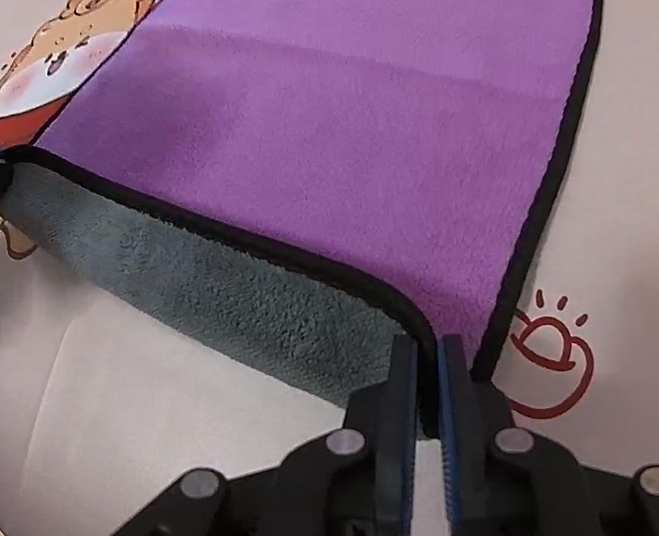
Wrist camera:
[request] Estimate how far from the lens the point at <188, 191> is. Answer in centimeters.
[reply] 21.5cm
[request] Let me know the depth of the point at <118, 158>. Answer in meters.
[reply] 0.237m
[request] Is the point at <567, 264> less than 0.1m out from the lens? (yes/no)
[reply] No
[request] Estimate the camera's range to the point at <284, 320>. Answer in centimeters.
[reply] 14.7cm
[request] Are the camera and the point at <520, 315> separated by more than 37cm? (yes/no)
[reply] No
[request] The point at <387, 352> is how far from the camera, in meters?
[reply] 0.134m
